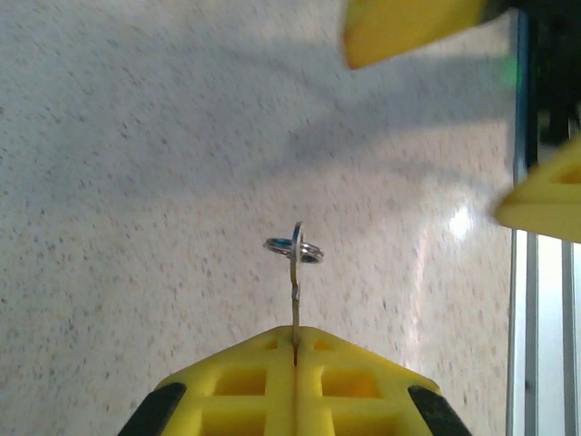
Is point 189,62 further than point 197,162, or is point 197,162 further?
point 189,62

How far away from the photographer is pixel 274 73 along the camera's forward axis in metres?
0.303

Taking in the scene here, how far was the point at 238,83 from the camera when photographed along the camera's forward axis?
0.297 metres

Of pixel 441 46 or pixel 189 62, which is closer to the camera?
pixel 189 62

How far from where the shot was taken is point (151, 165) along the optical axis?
0.272 metres

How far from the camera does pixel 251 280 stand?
0.843 ft

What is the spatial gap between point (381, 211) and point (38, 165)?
0.265 metres

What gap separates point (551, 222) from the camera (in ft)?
0.236

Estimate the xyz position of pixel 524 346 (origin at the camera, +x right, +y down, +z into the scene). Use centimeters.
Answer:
(17.3, 9.5, 25.8)

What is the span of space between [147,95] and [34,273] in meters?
0.158

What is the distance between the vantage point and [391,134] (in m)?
0.297

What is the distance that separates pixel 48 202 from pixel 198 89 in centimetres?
14.3

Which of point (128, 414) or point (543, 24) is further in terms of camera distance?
point (543, 24)

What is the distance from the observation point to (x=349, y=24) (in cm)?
10.0

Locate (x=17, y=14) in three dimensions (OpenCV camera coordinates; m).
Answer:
(-0.230, -0.170, 0.295)

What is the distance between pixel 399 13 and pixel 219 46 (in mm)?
237

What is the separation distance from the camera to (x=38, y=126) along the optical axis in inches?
10.72

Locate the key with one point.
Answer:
(295,292)
